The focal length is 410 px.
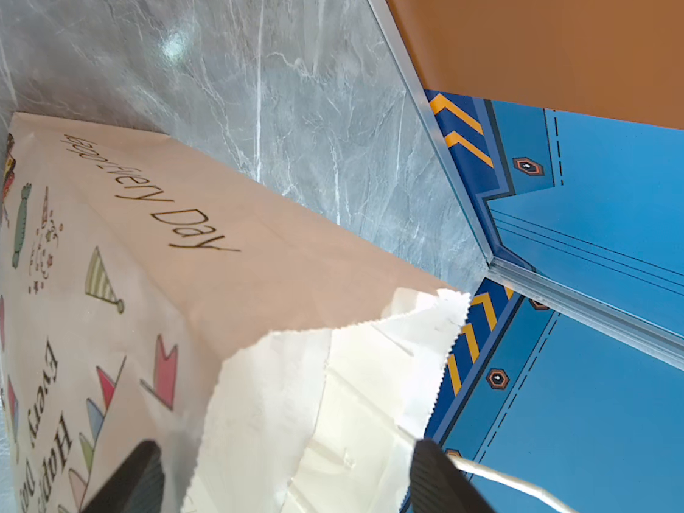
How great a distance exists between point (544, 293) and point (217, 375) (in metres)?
1.007

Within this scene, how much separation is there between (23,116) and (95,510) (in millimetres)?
270

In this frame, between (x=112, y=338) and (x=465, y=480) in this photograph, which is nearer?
(x=465, y=480)

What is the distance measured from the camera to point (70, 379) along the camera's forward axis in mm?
146

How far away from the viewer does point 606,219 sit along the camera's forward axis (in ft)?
2.141

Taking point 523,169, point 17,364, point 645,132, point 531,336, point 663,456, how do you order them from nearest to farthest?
point 17,364 → point 645,132 → point 523,169 → point 663,456 → point 531,336

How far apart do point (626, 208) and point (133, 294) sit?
0.658 metres

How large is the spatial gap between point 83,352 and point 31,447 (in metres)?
0.065

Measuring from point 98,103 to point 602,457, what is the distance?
3.289ft

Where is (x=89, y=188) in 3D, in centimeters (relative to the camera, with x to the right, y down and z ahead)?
(-11.1, -2.8, 16.5)

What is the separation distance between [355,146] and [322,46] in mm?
126

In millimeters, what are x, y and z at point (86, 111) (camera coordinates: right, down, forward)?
(-188, -100, 273)

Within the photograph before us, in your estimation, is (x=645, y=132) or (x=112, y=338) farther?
(x=645, y=132)

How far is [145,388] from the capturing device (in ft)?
0.363

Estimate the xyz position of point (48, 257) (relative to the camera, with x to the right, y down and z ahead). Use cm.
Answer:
(-13.6, 0.1, 17.4)

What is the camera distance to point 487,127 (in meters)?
0.598

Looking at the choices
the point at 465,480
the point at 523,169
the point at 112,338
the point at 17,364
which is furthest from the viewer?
the point at 523,169

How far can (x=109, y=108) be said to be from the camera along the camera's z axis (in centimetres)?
28.4

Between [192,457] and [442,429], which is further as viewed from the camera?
[442,429]

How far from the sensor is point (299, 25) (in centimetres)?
38.1

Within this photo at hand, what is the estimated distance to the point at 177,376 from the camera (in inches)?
3.99

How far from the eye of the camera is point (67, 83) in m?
0.258

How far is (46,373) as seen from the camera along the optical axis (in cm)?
16.3
